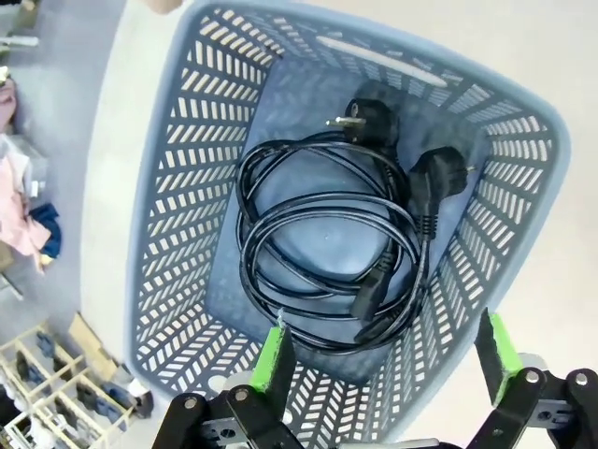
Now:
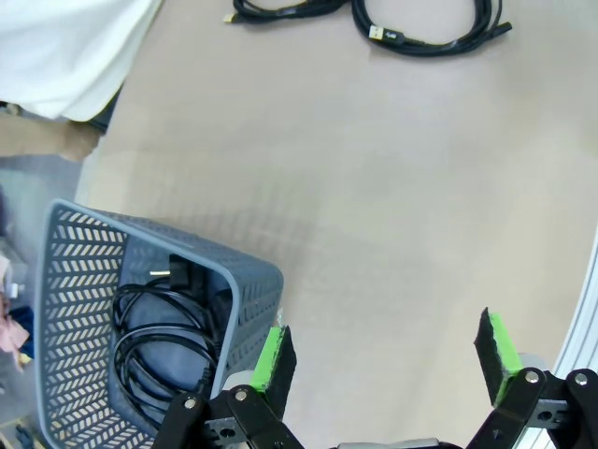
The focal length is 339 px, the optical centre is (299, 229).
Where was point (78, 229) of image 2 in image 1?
[218, 53]
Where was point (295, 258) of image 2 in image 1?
hidden
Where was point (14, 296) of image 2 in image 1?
[34, 194]
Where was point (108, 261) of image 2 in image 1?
[243, 109]
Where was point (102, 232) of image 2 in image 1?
[243, 66]
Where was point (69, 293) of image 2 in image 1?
[190, 151]
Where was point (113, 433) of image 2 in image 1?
[220, 348]
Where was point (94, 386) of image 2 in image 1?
[194, 287]
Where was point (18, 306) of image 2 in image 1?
[38, 204]
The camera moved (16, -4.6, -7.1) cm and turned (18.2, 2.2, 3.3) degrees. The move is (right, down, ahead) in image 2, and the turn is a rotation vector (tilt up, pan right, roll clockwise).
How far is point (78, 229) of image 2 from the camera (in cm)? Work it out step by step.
Match in image 1: (218, 53)
Lens distortion: too large to triangulate
Depth by eye ≈ 29.6 cm
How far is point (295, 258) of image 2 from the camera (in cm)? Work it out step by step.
Match in image 1: hidden, so can't triangulate
Depth by eye ≈ 32.8 cm
